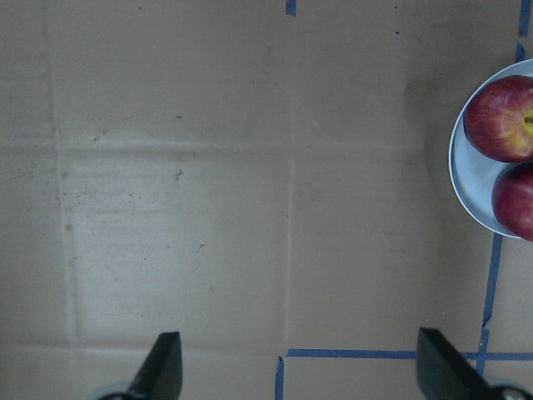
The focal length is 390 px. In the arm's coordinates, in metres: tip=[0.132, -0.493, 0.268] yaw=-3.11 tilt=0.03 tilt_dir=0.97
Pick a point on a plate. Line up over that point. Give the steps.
Plate: pixel (475, 172)
Where the gripper would land: (284, 224)
Offset right in the image ≈ 0.203 m
Offset up in the image ≈ 0.055 m
Image right, in the arm's axes = (cos(yaw), sin(yaw)) = (cos(-3.11), sin(-3.11)) = (-1.000, -0.032)
Image up, in the arm's axes = (-sin(yaw), cos(yaw)) = (0.032, -1.000)
Move = offset right * image right + offset up * image up = 0.203 * (-1.000, -0.032) + 0.055 * (0.032, -1.000) = (-0.201, -0.061) m
Target = tip + move = (0.132, -0.493) + (-0.201, -0.061) = (-0.069, -0.554) m
Length of the move = sqrt((-0.201)^2 + (-0.061)^2) = 0.210 m
Lined up to begin with (within 0.02 m)? 0.210 >= 0.02, so no
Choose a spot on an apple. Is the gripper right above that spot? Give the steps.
Apple: pixel (498, 114)
Where the gripper would land: (284, 224)
Offset right in the image ≈ 0.188 m
Offset up in the image ≈ 0.109 m
Image right, in the arm's axes = (cos(yaw), sin(yaw)) = (cos(-3.11), sin(-3.11)) = (-1.000, -0.032)
Image up, in the arm's axes = (-sin(yaw), cos(yaw)) = (0.032, -1.000)
Move = offset right * image right + offset up * image up = 0.188 * (-1.000, -0.032) + 0.109 * (0.032, -1.000) = (-0.185, -0.115) m
Target = tip + move = (0.132, -0.493) + (-0.185, -0.115) = (-0.053, -0.608) m
Length of the move = sqrt((-0.185)^2 + (-0.115)^2) = 0.218 m
Lined up (within 0.02 m)? 0.218 >= 0.02, so no
